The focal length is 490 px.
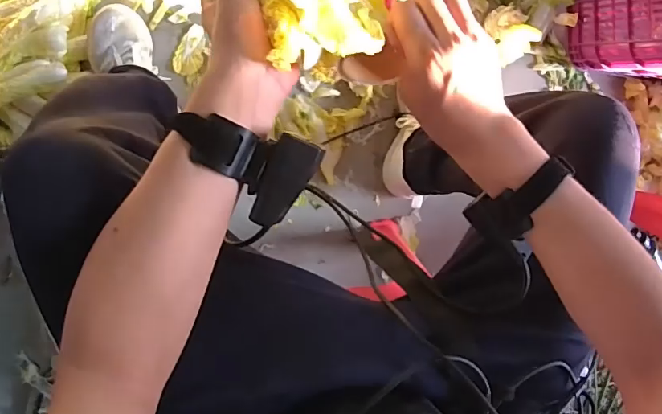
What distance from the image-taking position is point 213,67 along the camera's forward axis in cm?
33.8

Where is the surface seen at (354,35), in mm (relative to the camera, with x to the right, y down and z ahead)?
(17, -119, 328)

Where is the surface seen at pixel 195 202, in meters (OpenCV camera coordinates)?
(-0.092, -0.002, 0.327)

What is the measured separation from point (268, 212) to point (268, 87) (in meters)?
0.092

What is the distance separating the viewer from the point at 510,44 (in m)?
0.930

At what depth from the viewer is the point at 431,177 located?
2.718 feet

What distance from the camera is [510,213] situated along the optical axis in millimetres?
374

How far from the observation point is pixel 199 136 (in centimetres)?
32.8

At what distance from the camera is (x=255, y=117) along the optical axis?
349 mm

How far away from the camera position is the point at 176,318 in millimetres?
333

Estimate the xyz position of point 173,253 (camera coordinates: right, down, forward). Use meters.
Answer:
(-0.105, 0.032, 0.319)

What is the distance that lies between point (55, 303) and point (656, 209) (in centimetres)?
113.9

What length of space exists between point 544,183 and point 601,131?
137 mm

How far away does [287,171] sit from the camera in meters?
0.351

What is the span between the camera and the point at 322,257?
977 mm

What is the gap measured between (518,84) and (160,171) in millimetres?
887
